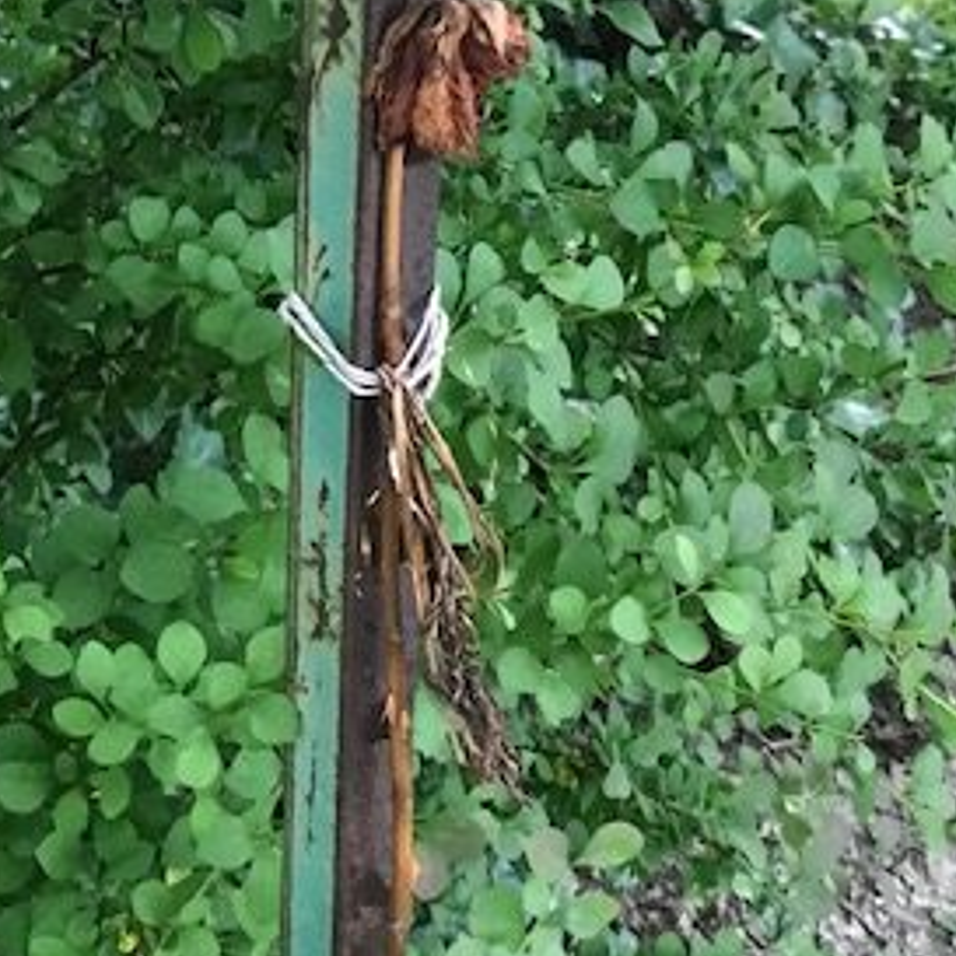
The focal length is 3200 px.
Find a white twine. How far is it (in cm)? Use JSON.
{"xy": [390, 372], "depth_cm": 134.8}
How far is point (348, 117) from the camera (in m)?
1.33
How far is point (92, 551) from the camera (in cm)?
160.4
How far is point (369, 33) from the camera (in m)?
1.30
